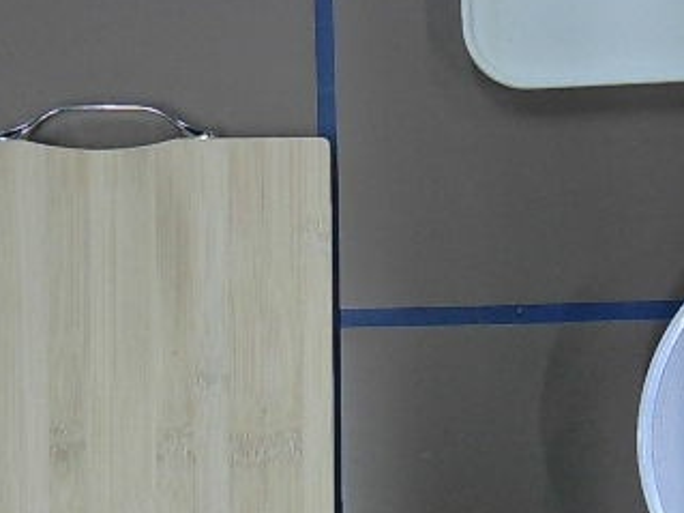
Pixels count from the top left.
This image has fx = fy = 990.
[request] distance from camera to the surface at (618, 507)? Give it in cm. Tell me briefly.
[reply] Estimated at 52 cm.
[request] distance from camera to the surface at (457, 342)? Give it in cm. Tell me briefly.
[reply] Estimated at 53 cm.
[request] distance from camera to the surface at (382, 456)? Give it in cm. Tell me briefly.
[reply] Estimated at 53 cm.
[request] distance from camera to the surface at (507, 166)? Give it in cm. Tell me briefly.
[reply] Estimated at 54 cm.
